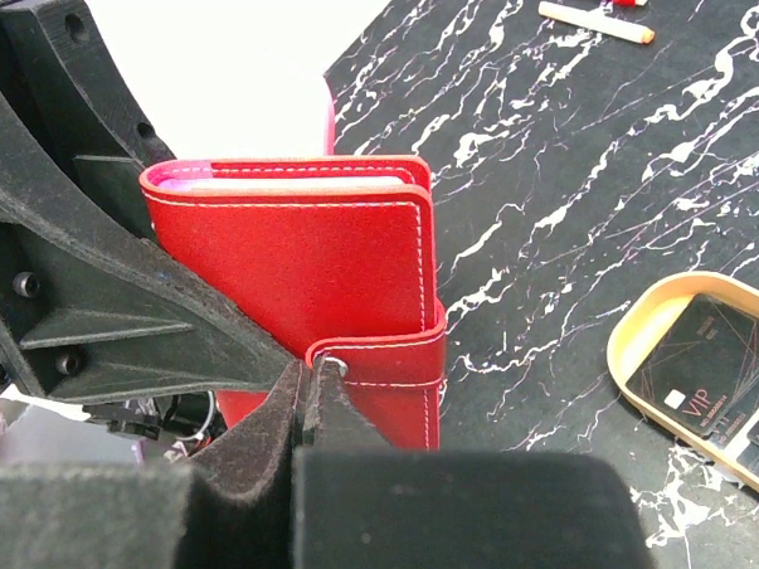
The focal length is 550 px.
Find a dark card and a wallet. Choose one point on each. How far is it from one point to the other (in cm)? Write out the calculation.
Dark card: pixel (718, 343), depth ≈ 36.6 cm
Wallet: pixel (303, 233), depth ≈ 12.8 cm
Difference across the image ≈ 26.8 cm
Depth difference = 36.6 − 12.8 = 23.8 cm
Distance = √(difference across the image² + depth difference²) = √(26.8² + 23.8²) = 35.8 cm
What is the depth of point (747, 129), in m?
0.422
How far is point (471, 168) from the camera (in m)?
0.540
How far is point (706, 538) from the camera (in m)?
0.349
